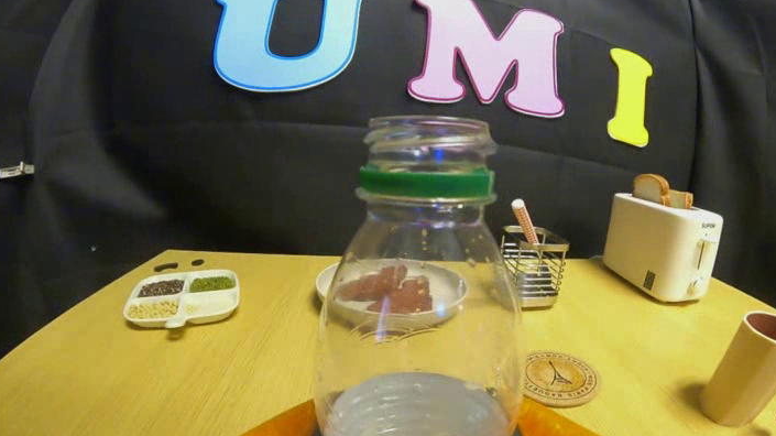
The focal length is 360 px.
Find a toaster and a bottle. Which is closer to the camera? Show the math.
Toaster: at (664, 238), depth: about 47.4 cm
Bottle: at (419, 364), depth: about 8.2 cm
Comparison: 8.2 < 47.4
Closer to the camera: bottle
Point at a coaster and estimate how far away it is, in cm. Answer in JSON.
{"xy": [561, 379], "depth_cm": 28.1}
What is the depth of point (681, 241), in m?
0.444
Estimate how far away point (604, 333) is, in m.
0.385
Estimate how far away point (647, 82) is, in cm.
75.2
